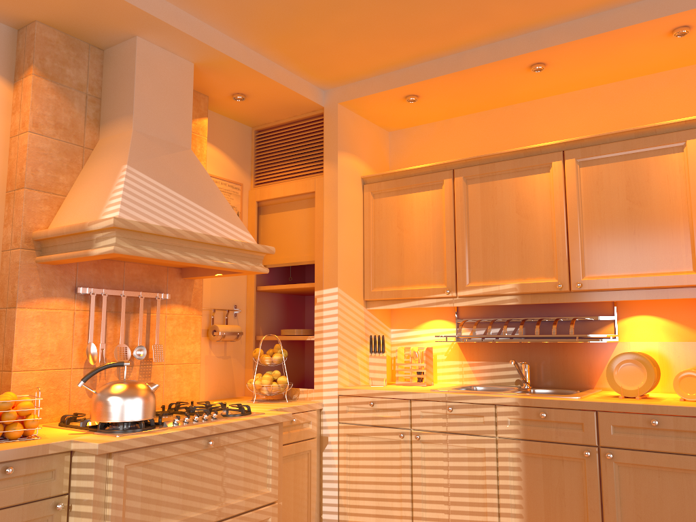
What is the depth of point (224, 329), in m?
3.46
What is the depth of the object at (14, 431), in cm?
211.6
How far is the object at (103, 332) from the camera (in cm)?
272.7
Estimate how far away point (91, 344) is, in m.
2.66
